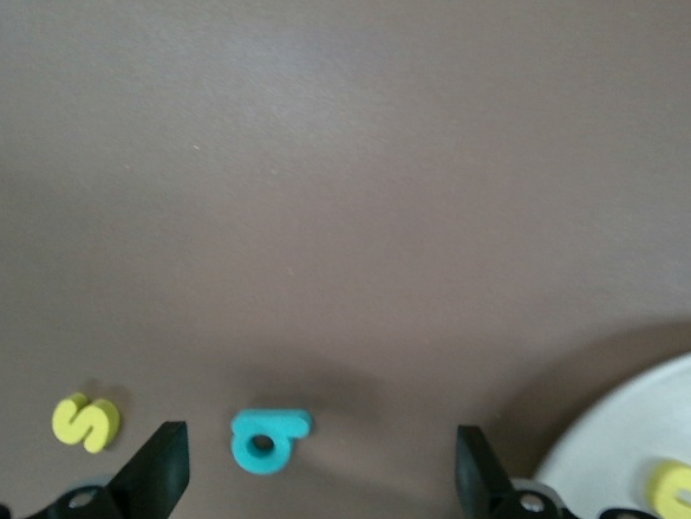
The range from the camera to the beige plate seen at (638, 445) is 17.9 centimeters.
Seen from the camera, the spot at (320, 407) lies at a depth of 19.3 centimeters.
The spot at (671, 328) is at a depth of 18.1 centimeters.
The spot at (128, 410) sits 19.8 centimeters from the camera.
